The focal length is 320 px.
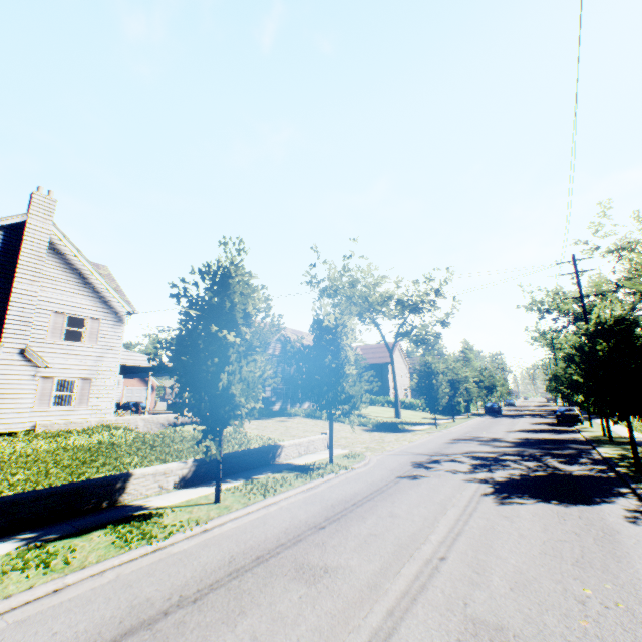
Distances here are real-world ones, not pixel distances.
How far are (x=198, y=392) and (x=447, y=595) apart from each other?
7230 millimetres

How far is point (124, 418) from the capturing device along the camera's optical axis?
764 inches

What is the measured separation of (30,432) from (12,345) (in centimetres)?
428

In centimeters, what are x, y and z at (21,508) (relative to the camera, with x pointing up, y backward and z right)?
(-431, -739, -689)

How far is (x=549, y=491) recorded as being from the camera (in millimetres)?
9984

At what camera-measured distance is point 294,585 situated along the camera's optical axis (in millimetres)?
5148

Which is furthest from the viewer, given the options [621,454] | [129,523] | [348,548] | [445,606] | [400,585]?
[621,454]

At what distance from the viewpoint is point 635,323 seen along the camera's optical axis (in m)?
12.0

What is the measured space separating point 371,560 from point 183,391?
22.7 ft

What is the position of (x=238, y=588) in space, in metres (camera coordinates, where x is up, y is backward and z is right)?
(-4.24, -5.09, -1.31)

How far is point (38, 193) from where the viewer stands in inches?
671

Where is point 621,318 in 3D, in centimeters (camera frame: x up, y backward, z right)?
(10, -1295, 1212)

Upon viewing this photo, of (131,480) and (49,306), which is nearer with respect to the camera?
(131,480)

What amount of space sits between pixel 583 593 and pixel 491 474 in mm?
7750

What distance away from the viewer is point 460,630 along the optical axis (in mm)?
4117

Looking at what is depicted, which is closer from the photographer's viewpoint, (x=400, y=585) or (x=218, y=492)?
(x=400, y=585)

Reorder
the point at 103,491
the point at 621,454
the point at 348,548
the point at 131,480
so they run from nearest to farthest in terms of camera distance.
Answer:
the point at 348,548 < the point at 103,491 < the point at 131,480 < the point at 621,454

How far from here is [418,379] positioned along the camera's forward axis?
28.3 meters

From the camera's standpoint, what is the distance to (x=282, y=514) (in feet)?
27.3

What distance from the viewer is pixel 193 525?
7.37m

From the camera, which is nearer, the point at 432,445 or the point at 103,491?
the point at 103,491

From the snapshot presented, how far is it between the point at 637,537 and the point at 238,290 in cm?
1095

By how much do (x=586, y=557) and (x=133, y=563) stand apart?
8.33m
